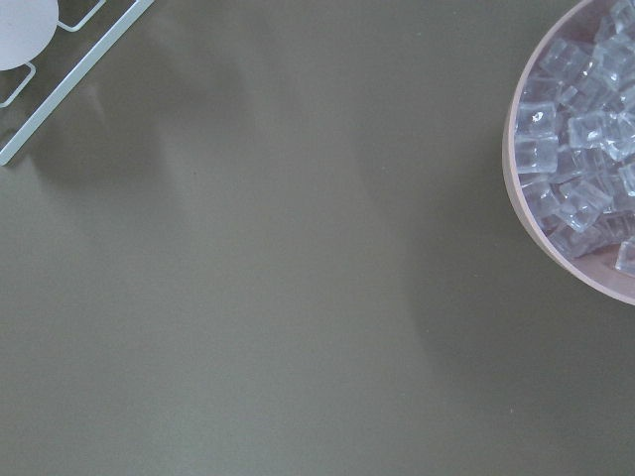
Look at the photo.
[request] Distance from camera: which is greater, point [465, 51] or point [623, 40]?
[reply] point [465, 51]
[request] Checking: how far is point [623, 40] from point [373, 75] in centimetres?
[reply] 17 cm
[request] Depth check: which is nearer the camera, point [529, 84] or point [500, 104]?
[reply] point [529, 84]
[request] Depth to point [373, 75], please. [centimetres]
[reply] 37 cm
[request] How far from the camera would you say point [40, 323] is in centimetres?
[reply] 40 cm
[request] quick q: point [236, 350] under 20 cm from the cam?
[reply] no
[request] I want to know how far point [40, 323] is from point [465, 51]. [centimetres]
[reply] 42 cm
